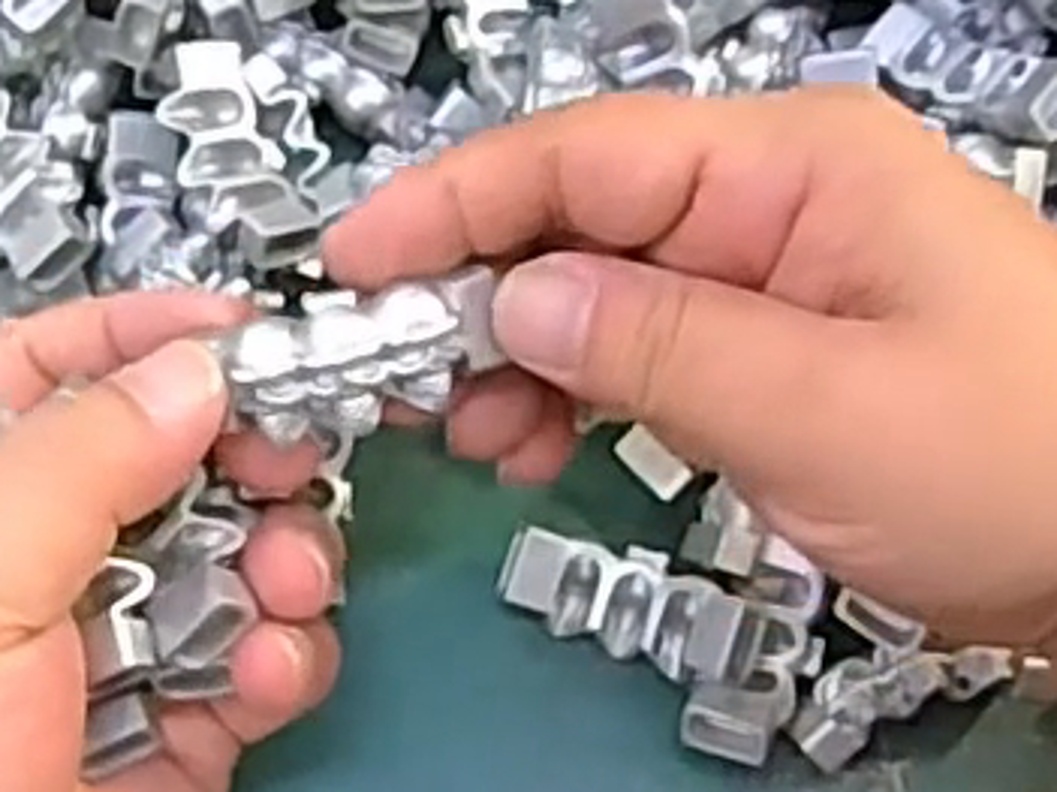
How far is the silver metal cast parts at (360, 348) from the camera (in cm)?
24.8
